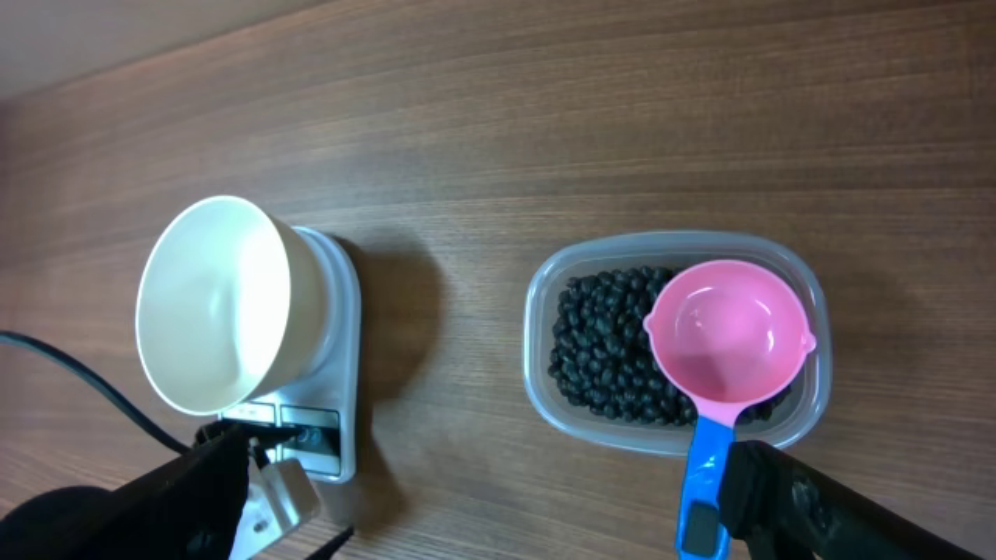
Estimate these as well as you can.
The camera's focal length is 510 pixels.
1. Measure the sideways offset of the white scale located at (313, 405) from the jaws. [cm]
left 15.4 centimetres
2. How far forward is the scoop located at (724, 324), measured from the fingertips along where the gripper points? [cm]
17.2 centimetres
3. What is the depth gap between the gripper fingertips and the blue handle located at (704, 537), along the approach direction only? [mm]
103 millimetres
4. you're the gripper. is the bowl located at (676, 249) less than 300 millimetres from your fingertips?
yes
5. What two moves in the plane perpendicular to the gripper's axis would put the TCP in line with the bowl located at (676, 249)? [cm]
right 10.3 centimetres / down 3.3 centimetres
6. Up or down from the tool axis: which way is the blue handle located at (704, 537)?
down
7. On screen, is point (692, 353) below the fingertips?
no
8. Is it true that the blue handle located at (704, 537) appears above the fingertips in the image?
no
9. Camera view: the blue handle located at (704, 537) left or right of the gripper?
right
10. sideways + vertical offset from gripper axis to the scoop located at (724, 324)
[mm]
right 127 millimetres / down 67 millimetres
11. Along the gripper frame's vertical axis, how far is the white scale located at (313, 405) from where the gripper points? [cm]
down 20.4 centimetres
